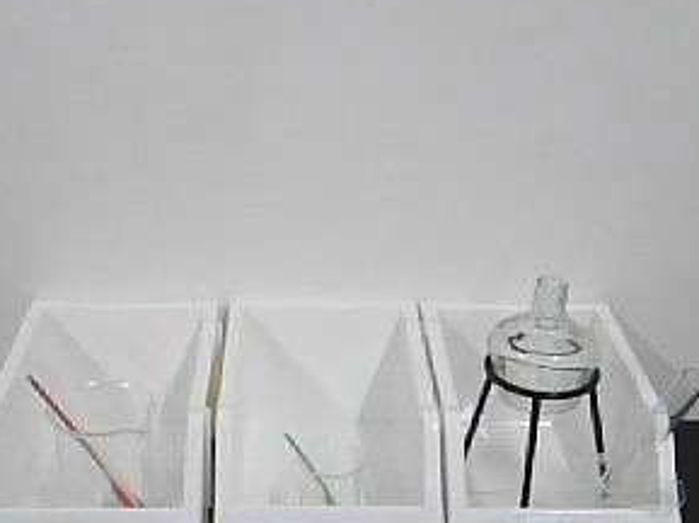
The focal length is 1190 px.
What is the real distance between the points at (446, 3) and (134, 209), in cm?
28.9
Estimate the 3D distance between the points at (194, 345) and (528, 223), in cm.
28.6
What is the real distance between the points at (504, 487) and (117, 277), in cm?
35.3
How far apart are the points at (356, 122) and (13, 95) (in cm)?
26.3
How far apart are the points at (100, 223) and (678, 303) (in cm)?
47.8
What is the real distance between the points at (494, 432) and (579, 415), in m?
0.072
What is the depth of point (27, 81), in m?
0.901
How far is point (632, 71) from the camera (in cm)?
90.5
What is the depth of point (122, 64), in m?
0.899
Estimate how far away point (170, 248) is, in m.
0.963
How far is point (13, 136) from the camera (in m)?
0.921
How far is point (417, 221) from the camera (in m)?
0.955
